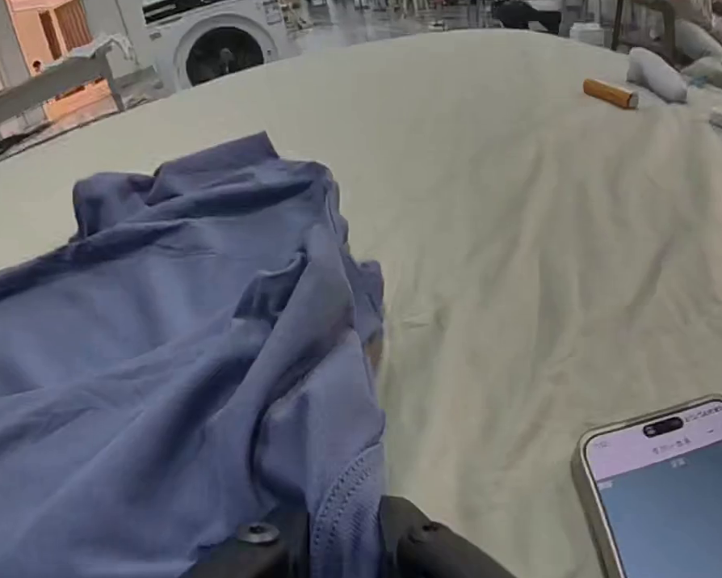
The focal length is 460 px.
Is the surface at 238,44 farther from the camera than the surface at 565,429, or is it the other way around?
surface at 238,44
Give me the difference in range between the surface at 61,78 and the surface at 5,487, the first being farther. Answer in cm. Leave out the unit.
144.2
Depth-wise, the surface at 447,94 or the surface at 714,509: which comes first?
surface at 714,509
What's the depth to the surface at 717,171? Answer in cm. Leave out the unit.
29.7
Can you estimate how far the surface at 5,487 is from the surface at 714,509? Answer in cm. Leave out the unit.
25.1
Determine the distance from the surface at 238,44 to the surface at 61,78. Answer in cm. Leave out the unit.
79.8
